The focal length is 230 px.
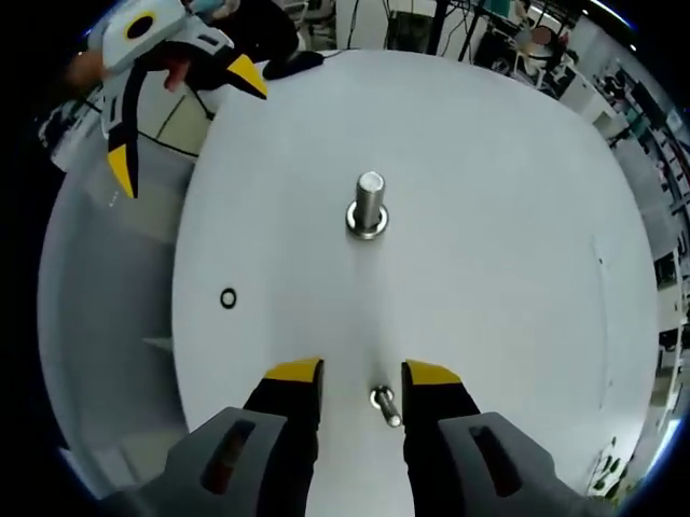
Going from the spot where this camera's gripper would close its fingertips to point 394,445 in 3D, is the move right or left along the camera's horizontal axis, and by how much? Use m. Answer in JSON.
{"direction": "right", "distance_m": 0.031}

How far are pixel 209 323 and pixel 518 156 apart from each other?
1.415ft

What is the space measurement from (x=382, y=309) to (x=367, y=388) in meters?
0.07

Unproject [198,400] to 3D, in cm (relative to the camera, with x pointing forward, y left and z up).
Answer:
(15.4, 14.9, -13.2)

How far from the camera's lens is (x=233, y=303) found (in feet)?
0.59

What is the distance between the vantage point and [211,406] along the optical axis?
153 millimetres

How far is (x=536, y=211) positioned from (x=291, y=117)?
1.098 feet

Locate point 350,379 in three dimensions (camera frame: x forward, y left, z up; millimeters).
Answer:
(167, 2, -93)

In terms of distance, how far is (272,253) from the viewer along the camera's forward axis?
0.19m

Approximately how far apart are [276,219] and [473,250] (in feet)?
0.62

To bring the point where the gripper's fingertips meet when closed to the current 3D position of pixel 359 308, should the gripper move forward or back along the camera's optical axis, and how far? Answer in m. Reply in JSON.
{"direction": "forward", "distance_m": 0.058}

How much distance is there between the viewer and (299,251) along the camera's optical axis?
7.69 inches

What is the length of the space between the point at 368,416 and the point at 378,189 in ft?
0.57

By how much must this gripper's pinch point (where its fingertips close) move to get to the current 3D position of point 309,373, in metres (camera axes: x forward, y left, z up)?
(-0.037, 0.023, 0.015)

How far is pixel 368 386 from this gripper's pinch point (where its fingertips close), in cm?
5.5

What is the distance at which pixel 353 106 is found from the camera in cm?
25.1

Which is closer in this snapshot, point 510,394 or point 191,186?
point 510,394

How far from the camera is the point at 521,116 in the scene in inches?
10.86

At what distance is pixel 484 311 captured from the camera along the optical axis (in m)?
0.18

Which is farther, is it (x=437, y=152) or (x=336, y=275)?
(x=437, y=152)

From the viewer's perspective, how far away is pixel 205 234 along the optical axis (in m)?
0.20

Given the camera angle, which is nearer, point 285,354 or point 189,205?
point 285,354

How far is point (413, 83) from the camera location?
27.5 cm

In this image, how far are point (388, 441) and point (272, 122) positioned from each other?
372 millimetres

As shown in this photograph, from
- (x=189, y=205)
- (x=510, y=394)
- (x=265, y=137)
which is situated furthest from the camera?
(x=265, y=137)

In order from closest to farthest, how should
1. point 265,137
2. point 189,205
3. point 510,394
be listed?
point 510,394 < point 189,205 < point 265,137

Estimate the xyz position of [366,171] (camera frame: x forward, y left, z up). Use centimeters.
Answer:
(22.0, -1.3, 9.4)
